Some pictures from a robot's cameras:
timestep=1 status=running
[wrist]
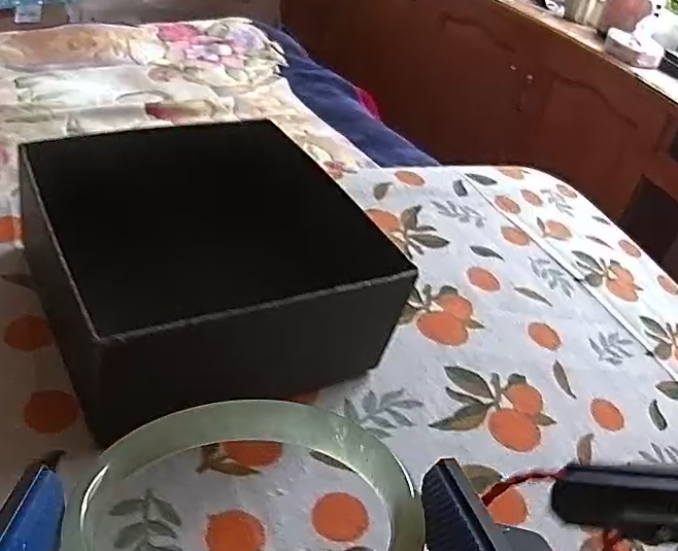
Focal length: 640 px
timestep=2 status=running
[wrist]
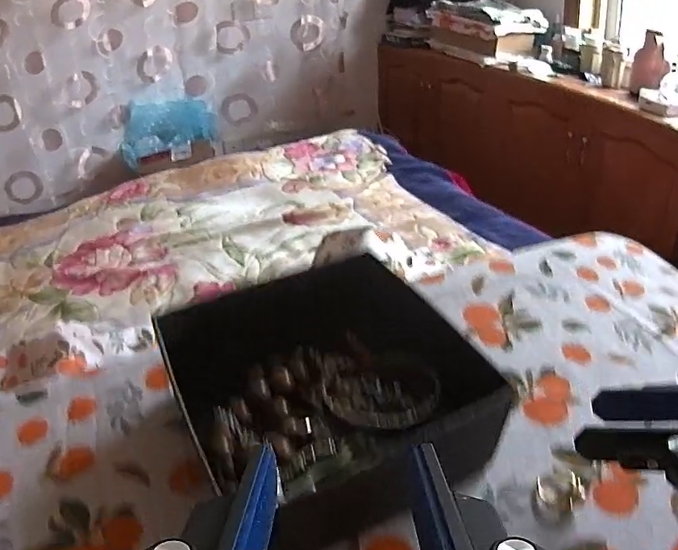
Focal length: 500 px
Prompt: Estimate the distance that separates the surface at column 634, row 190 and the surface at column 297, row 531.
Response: 139.7cm

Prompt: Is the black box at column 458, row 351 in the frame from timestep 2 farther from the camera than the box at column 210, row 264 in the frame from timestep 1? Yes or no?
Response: No

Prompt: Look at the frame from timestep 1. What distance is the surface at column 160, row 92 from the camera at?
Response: 112.8cm

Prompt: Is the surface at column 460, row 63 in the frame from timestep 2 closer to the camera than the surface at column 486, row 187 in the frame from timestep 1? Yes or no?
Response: No

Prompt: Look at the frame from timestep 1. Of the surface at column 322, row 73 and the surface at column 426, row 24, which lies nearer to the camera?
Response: The surface at column 322, row 73

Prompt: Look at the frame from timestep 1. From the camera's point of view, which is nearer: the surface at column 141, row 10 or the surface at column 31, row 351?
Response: The surface at column 31, row 351

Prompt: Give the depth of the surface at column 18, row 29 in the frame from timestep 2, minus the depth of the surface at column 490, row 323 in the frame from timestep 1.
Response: 105.9cm

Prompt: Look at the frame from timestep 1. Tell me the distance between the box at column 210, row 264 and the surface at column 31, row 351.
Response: 10.2cm

